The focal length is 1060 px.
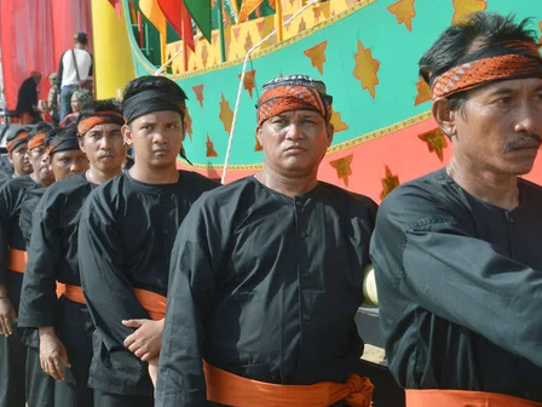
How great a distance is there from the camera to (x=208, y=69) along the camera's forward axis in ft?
21.9

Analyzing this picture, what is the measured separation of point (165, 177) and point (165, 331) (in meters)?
1.18

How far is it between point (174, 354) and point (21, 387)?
3370 millimetres

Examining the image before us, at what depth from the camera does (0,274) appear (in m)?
5.64

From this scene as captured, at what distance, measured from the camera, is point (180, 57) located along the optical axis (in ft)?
26.0

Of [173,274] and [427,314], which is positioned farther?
[173,274]

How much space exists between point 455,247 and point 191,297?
3.06 ft

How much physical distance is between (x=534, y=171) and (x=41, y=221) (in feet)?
6.52

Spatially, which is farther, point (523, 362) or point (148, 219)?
point (148, 219)

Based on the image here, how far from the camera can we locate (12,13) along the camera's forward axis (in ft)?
57.8

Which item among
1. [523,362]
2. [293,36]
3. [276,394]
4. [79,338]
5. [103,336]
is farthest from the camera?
[293,36]

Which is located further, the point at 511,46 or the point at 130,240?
the point at 130,240

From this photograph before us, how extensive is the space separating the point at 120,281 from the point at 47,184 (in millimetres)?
2655

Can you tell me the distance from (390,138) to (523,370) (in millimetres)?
2624

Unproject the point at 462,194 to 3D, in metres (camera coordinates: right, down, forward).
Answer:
(0.38, -0.02, 2.12)

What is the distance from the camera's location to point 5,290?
567 cm

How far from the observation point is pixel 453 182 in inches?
84.6

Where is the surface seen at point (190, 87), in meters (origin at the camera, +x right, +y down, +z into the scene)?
(-0.54, -0.78, 7.13)

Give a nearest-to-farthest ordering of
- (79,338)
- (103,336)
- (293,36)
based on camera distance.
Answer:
(103,336), (79,338), (293,36)

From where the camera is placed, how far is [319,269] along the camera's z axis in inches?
111

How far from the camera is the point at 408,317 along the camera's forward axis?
2.10 m

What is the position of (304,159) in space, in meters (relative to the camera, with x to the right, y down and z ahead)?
(0.09, -0.12, 2.90)

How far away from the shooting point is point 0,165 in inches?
510
